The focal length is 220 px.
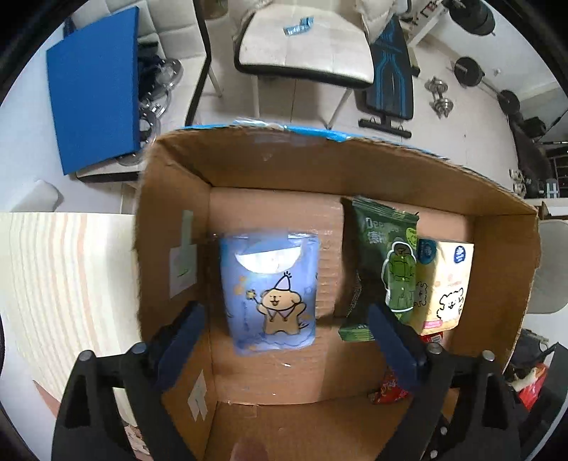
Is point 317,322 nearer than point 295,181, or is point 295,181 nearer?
point 295,181

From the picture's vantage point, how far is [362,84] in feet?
1.647

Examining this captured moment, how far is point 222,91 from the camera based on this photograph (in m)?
0.797

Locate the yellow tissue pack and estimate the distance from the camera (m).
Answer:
(443, 287), 0.155 m

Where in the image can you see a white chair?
[305, 46]

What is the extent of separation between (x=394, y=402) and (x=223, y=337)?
21.7 centimetres

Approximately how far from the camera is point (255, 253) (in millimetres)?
147

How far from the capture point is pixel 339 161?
0.104 m

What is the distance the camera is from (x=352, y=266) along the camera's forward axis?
19.1 centimetres

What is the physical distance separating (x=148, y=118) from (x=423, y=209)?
0.617 meters

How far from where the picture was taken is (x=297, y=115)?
851mm

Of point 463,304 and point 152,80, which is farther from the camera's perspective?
point 152,80

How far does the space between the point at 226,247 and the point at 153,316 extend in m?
0.068

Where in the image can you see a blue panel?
(94, 83)

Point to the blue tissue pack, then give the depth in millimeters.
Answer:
[270,292], 153 millimeters

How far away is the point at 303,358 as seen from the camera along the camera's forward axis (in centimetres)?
19.5

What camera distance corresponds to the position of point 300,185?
159 millimetres

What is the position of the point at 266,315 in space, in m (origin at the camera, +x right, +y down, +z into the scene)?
(-0.014, 0.056, 0.154)

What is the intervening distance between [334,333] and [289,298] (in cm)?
7.7

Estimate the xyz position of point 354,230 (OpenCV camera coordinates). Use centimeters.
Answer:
(5.9, -0.8, 18.0)

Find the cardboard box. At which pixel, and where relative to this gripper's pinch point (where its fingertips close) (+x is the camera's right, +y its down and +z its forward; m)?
[170, 227], offset (-0.061, -0.041, -0.025)

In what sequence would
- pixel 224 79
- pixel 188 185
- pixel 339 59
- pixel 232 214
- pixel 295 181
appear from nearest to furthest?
pixel 188 185 → pixel 295 181 → pixel 232 214 → pixel 339 59 → pixel 224 79

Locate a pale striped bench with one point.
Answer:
[64,283]
